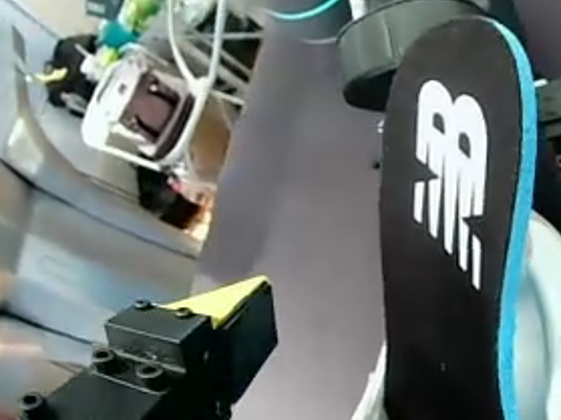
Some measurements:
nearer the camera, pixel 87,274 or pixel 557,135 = Pixel 557,135
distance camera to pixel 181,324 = 9 cm
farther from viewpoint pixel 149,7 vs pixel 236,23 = Pixel 236,23
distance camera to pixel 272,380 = 36 cm
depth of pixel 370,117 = 37 cm
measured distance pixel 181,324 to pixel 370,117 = 32 cm
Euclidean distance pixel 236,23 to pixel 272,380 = 210 cm
